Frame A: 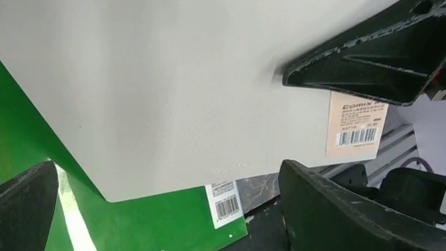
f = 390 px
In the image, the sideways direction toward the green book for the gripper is left.
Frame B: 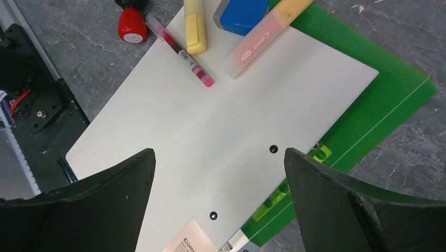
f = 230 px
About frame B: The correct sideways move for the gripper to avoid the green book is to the left.
